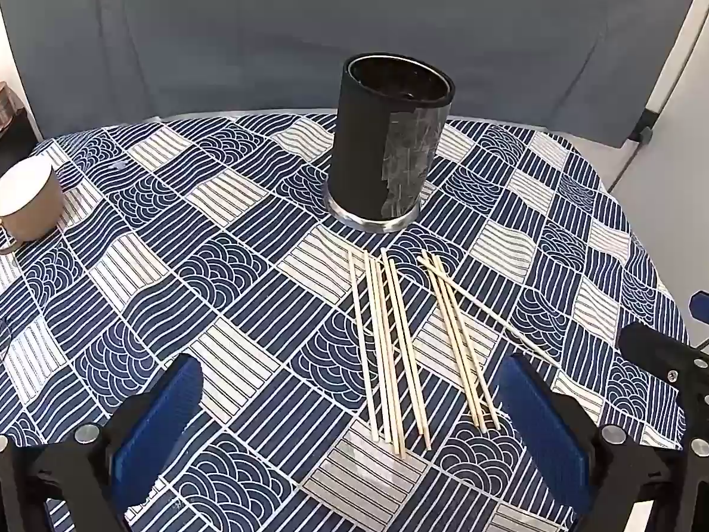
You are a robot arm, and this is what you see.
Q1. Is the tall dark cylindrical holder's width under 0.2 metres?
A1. yep

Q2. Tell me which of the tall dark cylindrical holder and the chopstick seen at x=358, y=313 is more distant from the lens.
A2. chopstick

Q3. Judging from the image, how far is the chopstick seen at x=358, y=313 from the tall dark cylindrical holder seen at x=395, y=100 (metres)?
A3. 0.192

